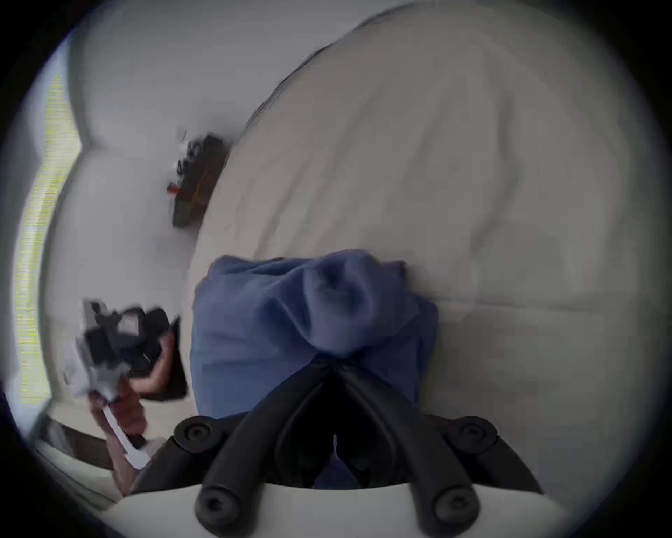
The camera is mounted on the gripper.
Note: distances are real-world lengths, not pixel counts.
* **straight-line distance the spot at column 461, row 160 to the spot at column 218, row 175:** 182 cm
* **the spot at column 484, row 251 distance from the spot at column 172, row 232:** 250 cm
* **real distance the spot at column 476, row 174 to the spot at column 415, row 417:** 12 cm
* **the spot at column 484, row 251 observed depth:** 8 cm
